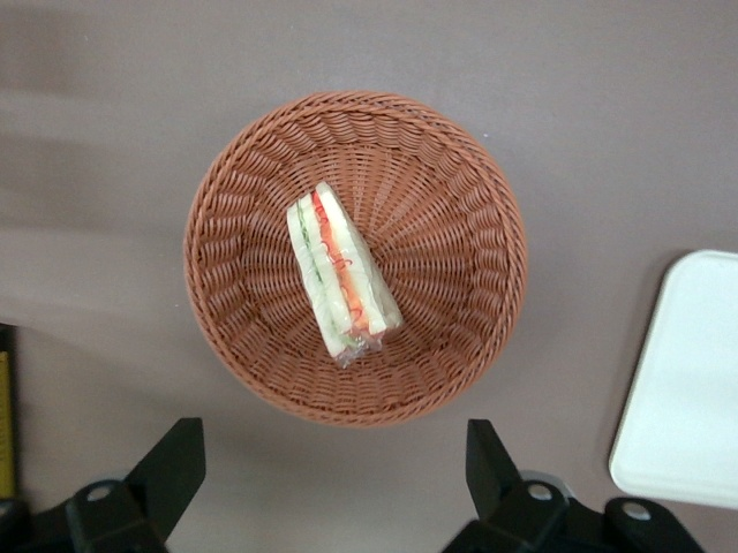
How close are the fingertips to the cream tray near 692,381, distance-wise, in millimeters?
The fingertips are 442 mm from the cream tray near 692,381.
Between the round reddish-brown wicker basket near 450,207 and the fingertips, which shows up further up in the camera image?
The round reddish-brown wicker basket near 450,207 is further up in the camera image.
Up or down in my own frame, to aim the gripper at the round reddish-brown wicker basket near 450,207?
To aim directly at the round reddish-brown wicker basket near 450,207, the end effector must shift, in its own frame, up.
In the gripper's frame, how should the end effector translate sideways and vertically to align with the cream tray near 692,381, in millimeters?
To line the gripper up with the cream tray near 692,381 in its own frame, it should move 337 mm to the right and 95 mm down.
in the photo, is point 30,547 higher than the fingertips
No.
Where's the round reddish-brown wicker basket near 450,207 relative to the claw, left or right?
right
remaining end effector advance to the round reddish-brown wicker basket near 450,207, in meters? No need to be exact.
0.26 m in the pointing direction.
